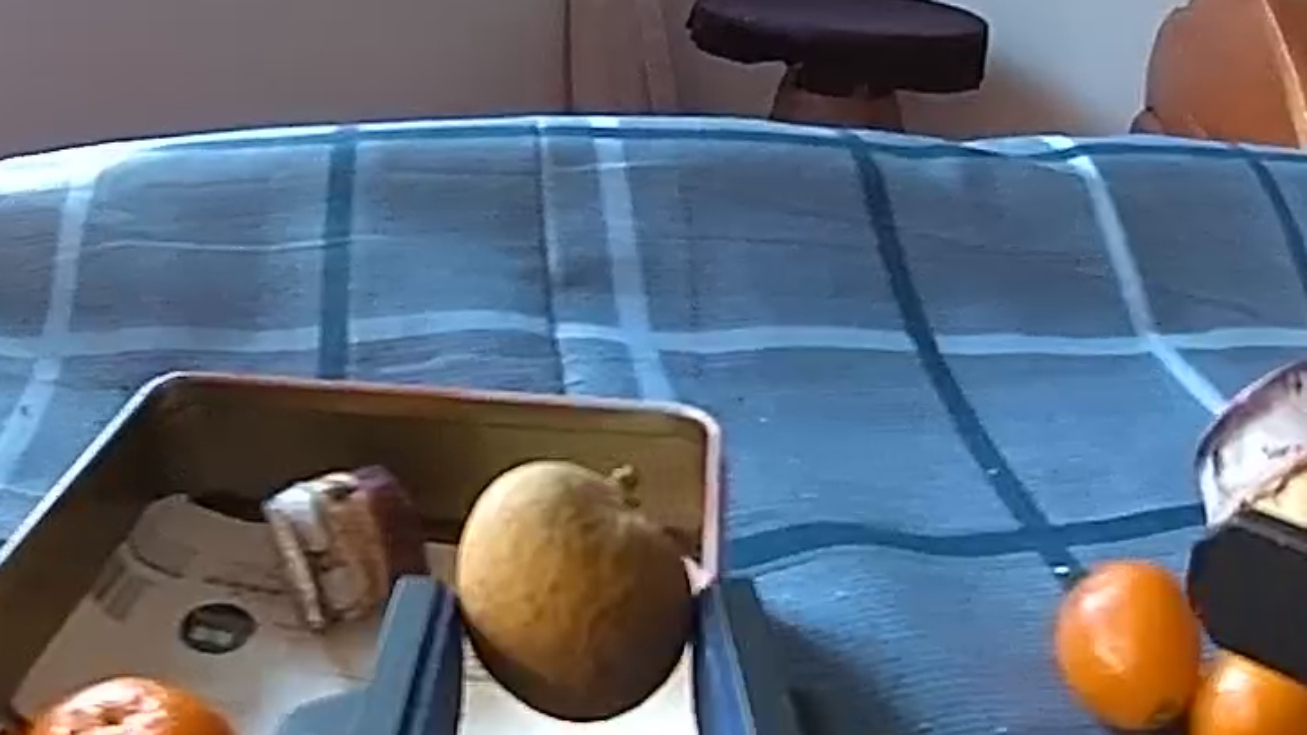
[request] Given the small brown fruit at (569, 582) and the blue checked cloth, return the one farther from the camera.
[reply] blue checked cloth
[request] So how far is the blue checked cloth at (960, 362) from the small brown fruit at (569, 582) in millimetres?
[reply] 298
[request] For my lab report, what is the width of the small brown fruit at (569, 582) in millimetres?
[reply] 23
